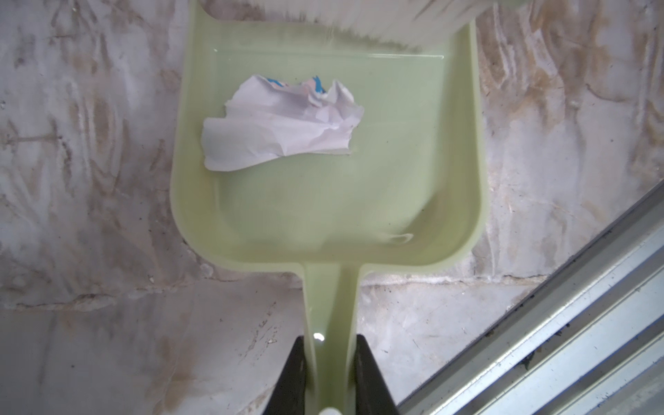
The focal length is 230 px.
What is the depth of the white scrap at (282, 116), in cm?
10.6
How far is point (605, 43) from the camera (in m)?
0.115
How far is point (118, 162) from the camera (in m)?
0.136
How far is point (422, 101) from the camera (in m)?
0.115
